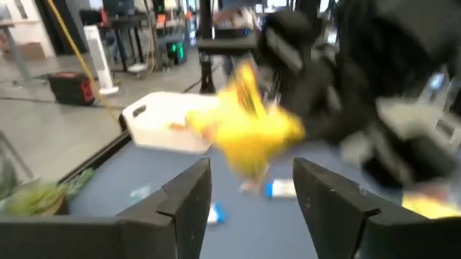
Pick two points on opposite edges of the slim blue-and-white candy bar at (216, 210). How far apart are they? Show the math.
True span ≈ 2.9 cm
Endpoints: (216, 203), (216, 223)
Span in the image = 223 - 203 = 20 px
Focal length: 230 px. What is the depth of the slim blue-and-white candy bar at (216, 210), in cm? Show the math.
Distance = focal length * true span / span in the image = 230 * 2.9 / 20 = 33.4 cm
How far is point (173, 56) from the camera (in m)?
4.66
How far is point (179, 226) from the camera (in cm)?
6.0
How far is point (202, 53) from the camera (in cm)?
102.4
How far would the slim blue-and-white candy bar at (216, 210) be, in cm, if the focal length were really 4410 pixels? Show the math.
Distance = focal length * true span / span in the image = 4410 * 2.9 / 20 = 639.5 cm
